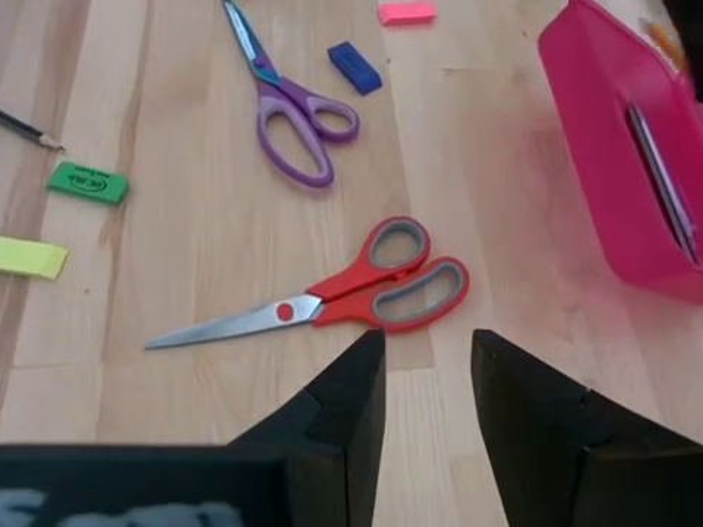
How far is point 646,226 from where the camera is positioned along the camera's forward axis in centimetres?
24.6

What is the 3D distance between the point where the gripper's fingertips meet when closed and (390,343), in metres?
0.181

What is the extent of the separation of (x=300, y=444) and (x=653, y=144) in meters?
0.415

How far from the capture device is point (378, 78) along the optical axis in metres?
0.374

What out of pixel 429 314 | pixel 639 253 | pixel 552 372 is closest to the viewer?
pixel 552 372

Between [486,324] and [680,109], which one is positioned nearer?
[486,324]

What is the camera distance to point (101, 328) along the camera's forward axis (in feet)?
0.908

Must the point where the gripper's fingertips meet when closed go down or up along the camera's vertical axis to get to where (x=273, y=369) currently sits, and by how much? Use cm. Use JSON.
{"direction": "down", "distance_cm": 4.2}

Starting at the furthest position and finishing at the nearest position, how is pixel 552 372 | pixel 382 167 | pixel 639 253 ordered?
pixel 382 167 > pixel 639 253 > pixel 552 372

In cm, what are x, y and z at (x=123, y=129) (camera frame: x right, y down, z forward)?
(-15.7, -9.3, 33.7)

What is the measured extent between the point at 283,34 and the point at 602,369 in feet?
1.144

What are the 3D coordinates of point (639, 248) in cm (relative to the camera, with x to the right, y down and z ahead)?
(15.7, -0.8, 24.8)

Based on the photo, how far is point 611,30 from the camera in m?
0.347

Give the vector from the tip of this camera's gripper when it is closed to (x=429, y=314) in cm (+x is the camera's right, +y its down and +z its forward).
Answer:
(3.1, 1.2, 18.1)

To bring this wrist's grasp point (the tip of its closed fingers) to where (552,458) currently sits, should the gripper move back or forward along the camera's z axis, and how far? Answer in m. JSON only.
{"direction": "back", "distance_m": 0.043}

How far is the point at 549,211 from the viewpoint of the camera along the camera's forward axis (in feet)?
1.116

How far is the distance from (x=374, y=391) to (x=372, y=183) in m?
0.269

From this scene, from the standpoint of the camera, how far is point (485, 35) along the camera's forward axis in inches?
16.36

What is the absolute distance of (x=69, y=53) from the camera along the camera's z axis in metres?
0.362

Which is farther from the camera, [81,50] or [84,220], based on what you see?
[81,50]

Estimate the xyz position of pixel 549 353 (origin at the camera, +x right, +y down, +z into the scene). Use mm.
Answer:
(126, 57, 292)

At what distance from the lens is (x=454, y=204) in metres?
0.335

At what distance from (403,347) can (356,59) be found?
235 millimetres

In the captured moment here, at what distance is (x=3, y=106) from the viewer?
1.103 ft

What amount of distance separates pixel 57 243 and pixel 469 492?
0.281 m

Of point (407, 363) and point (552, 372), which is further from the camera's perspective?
point (407, 363)
